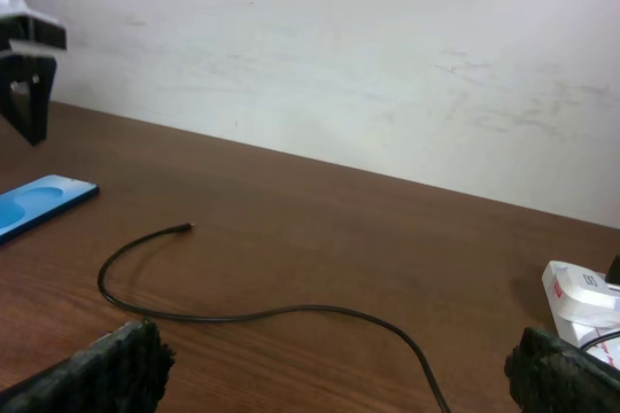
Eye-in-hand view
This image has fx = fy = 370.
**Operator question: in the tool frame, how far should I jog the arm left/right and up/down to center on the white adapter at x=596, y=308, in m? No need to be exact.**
right: 0.22 metres / down: 0.14 metres

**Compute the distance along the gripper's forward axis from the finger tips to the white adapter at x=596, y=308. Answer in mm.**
about 185 millimetres

